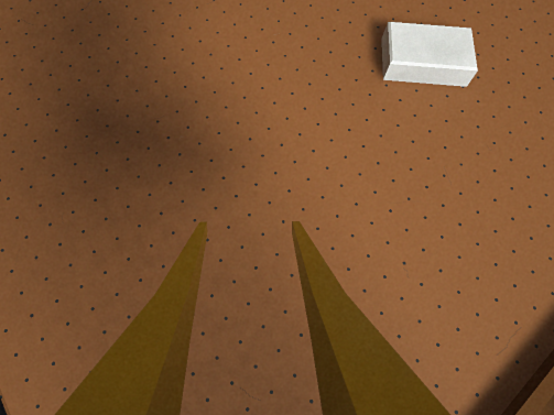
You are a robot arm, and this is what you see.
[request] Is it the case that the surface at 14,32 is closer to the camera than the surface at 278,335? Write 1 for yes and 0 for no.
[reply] 0
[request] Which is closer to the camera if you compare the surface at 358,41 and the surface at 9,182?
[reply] The surface at 9,182
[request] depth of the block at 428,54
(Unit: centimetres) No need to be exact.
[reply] ~28 cm
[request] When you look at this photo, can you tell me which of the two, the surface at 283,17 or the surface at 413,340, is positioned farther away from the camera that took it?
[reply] The surface at 283,17
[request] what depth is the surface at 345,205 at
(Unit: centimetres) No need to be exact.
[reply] ~26 cm
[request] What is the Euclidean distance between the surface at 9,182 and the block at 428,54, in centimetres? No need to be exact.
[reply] ~25 cm
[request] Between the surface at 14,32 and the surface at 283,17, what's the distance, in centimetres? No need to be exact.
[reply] ~17 cm
